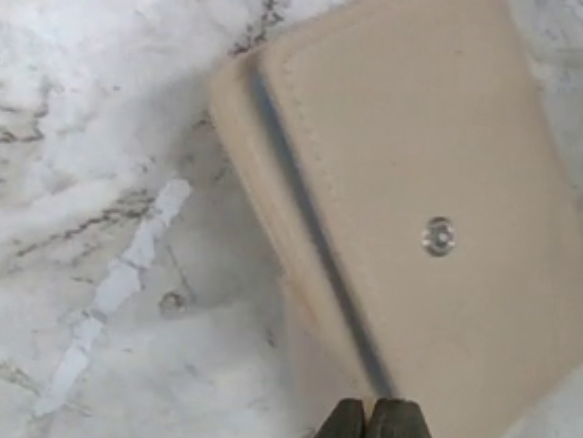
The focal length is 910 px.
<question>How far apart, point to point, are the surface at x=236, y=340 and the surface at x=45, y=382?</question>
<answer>Looks like 44 millimeters.</answer>
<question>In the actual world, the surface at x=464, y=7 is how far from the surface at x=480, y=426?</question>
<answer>About 96 millimeters.</answer>
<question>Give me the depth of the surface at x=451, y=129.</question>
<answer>Estimated at 198 millimeters.</answer>
